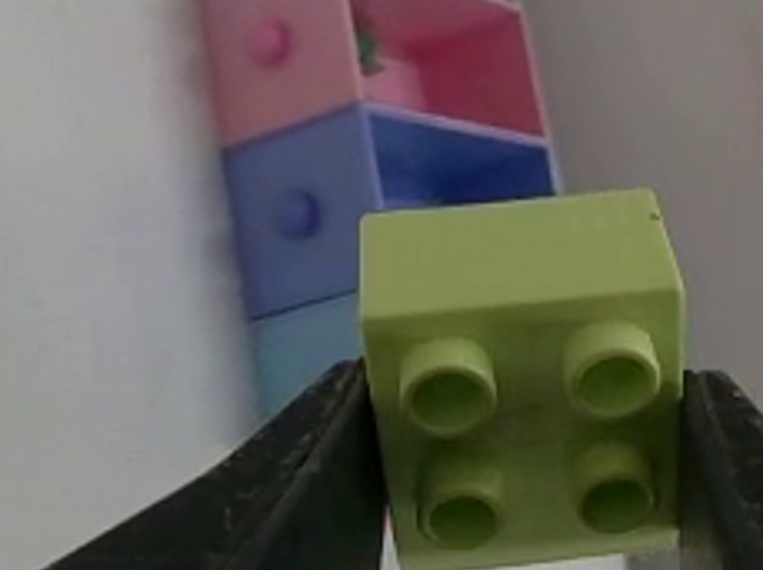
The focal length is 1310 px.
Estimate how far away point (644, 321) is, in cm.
13.3
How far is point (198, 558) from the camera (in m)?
0.090
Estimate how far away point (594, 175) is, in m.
0.891
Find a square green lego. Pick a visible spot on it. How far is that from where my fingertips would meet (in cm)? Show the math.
Where the fingertips would meet: pixel (528, 398), depth: about 14.9 cm
Square green lego: pixel (521, 321), depth: about 13.1 cm
Ahead = object depth - fingertip depth = 13.1 - 14.9 = -1.8 cm
Right of the fingertips: about 0.0 cm
Down from the fingertips: about -1.0 cm
Total distance = sqrt(ahead^2 + right^2 + down^2) = sqrt((-1.8)^2 + 0.0^2 + (-1.0)^2) = 2.1 cm
